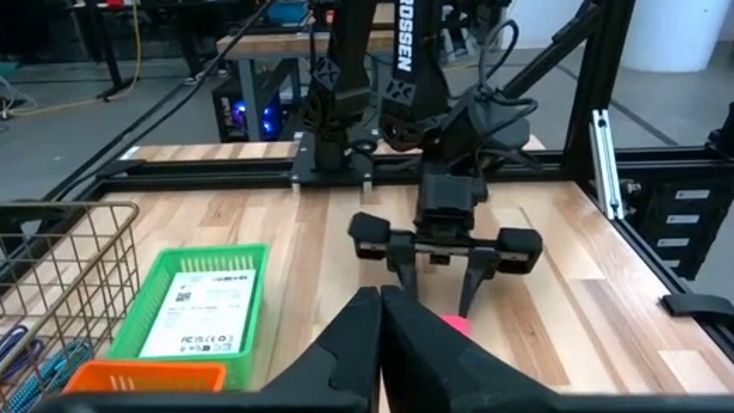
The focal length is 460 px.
Input: the camera and the spot at pixel <563, 278> more than 35 centimeters apart?
Output: Yes.
Input: closer one? the spot at pixel <420, 350> / the spot at pixel <557, 120>
Output: The spot at pixel <420, 350>.
Input: In this picture, how far from the camera is the spot at pixel <48, 187>?
Output: Approx. 253.3 centimeters.
Input: Estimate how far from the lens the spot at pixel <534, 287> is.
Output: Approx. 49.0 centimeters.
Input: Could you check if the spot at pixel <197, 353> is closer to the camera than 20 centimeters?
Output: No.
Input: How far does the spot at pixel <678, 200> sit from the spot at pixel <197, 353>?
Output: Approx. 72.1 centimeters.
Input: Camera distance of the spot at pixel <678, 200>?
Output: Approx. 71.6 centimeters.
